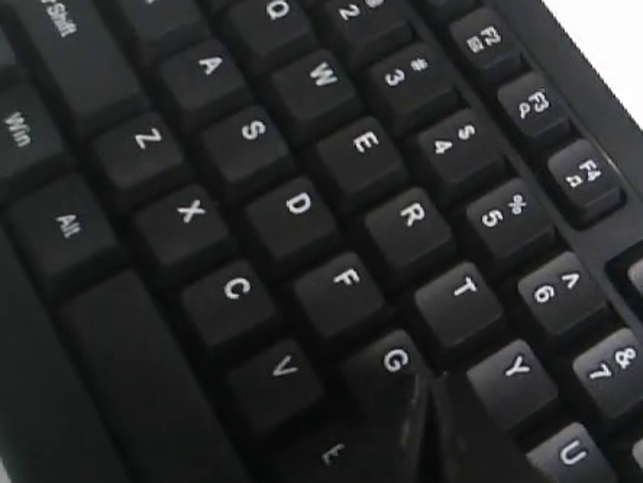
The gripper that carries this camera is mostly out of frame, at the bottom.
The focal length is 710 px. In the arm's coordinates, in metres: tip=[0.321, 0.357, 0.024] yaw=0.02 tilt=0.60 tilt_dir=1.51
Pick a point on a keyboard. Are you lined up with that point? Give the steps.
Keyboard: at (272, 180)
Going straight down, the gripper lands at: (421, 464)
Offset right in the picture ≈ -0.032 m
Offset up in the picture ≈ 0.056 m
Picture right, in the arm's axes = (cos(yaw), sin(yaw)) = (cos(0.02), sin(0.02)) = (1.000, 0.020)
Picture up, in the arm's axes = (-sin(yaw), cos(yaw)) = (-0.020, 1.000)
Move = offset right × picture right + offset up × picture up = -0.032 × (1.000, 0.020) + 0.056 × (-0.020, 1.000) = (-0.033, 0.055) m
Target = tip + move = (0.321, 0.357) + (-0.033, 0.055) = (0.288, 0.412) m
Distance to move = √((-0.033)² + 0.055²) = 0.064 m
Lined up (within 0.02 m)? 0.064 ≥ 0.02, so no
